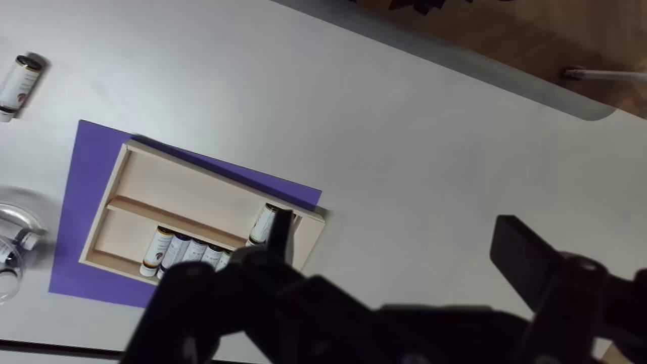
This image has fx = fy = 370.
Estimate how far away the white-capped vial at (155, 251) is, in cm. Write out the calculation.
Physical span ≈ 7.7 cm
Edge pixels: (145, 276), (166, 228)
Span in pixels = √((166 − 145)² + (276 − 228)²) = 52 px
Depth = focal length × physical span ÷ span in pixels = 370 × 7.7 ÷ 52 = 54.8 cm
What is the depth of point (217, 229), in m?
0.55
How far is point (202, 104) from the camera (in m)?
0.48
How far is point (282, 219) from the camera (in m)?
0.14
